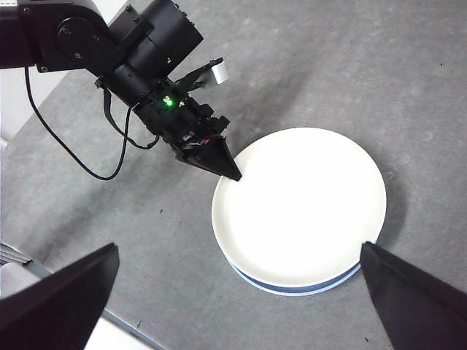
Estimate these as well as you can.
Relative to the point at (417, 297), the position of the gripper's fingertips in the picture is higher.
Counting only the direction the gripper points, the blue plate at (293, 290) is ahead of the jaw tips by 18.3 centimeters.
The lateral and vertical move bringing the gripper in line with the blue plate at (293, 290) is 5.8 centimeters to the right and 17.5 centimeters down.
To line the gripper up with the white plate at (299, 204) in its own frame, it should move 7.4 centimeters to the right and 11.1 centimeters down.
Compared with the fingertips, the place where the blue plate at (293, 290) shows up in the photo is lower.
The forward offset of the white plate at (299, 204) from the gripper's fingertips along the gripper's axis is 26.3 centimeters.
